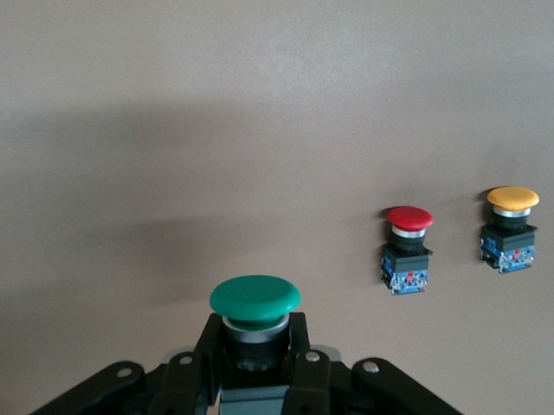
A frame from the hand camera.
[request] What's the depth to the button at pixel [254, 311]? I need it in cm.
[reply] ~13.0 cm.
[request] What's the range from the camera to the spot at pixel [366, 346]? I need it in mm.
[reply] ~361 mm.
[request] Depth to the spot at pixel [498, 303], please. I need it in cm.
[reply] ~36.6 cm.
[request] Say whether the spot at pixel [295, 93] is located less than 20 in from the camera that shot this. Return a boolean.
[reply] True
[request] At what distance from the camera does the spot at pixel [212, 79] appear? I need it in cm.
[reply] ~25.6 cm.
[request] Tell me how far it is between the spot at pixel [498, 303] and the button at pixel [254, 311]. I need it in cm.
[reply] ~35.0 cm.
